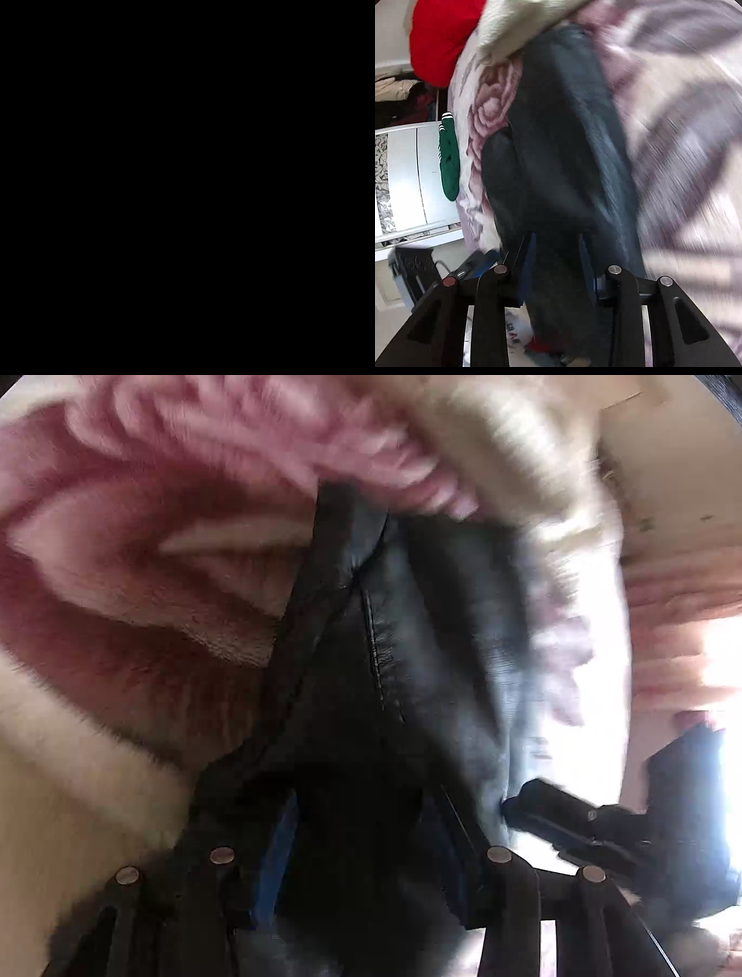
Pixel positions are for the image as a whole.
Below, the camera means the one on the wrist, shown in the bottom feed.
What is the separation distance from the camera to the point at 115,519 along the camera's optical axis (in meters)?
0.103

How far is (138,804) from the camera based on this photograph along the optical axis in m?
0.098

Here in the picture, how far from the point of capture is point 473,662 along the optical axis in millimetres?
148

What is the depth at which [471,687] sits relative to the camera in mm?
145

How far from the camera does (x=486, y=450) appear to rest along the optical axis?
200mm

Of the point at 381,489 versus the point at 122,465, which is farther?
the point at 381,489

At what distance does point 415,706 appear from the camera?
0.127 meters

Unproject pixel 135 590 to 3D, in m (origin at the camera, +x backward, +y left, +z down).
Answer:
(-0.110, 0.097, -0.038)

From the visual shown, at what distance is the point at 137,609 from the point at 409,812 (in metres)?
0.136

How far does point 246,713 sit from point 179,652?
3.9 centimetres

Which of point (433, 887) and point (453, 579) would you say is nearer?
point (433, 887)

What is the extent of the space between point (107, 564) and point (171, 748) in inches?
3.35

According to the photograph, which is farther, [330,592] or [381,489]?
[381,489]

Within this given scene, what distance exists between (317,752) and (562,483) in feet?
0.920

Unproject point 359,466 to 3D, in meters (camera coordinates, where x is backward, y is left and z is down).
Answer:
(-0.188, 0.006, -0.139)

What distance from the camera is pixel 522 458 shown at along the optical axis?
0.196 meters

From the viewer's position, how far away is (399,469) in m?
0.208
